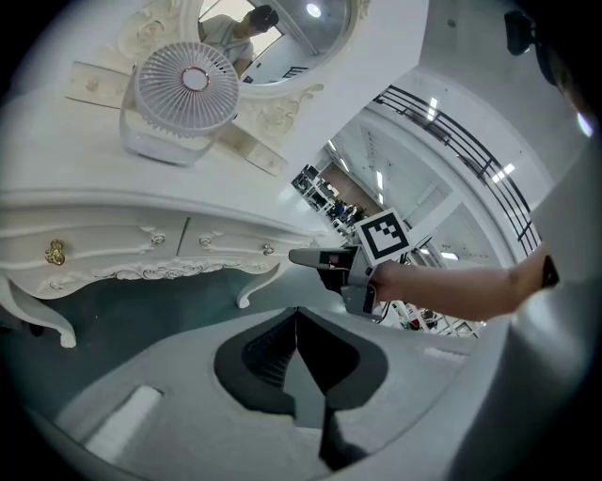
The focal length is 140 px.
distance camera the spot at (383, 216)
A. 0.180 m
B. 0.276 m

A. 0.180 m

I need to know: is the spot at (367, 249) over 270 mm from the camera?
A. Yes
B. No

B. No

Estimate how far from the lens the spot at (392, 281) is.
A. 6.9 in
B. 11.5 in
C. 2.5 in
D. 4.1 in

A. 6.9 in

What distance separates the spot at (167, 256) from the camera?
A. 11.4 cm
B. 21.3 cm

B. 21.3 cm

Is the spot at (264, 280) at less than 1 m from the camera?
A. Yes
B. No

A. Yes

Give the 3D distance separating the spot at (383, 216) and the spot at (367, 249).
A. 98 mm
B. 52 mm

B. 52 mm

